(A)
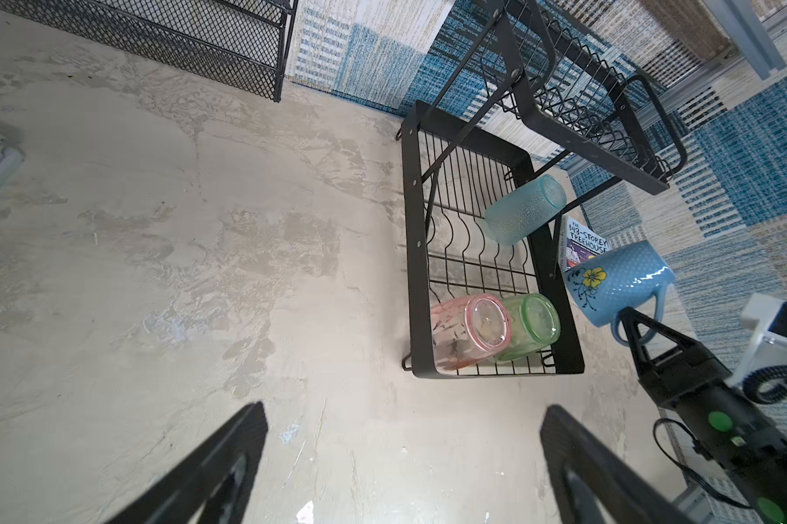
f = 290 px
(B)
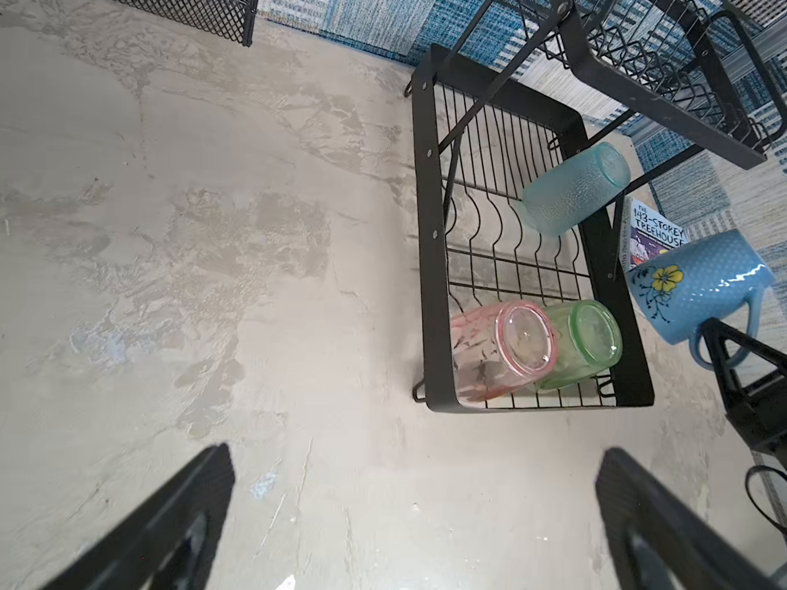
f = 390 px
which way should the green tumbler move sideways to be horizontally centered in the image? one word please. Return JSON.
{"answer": "left"}
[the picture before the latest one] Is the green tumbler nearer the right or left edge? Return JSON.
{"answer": "right"}
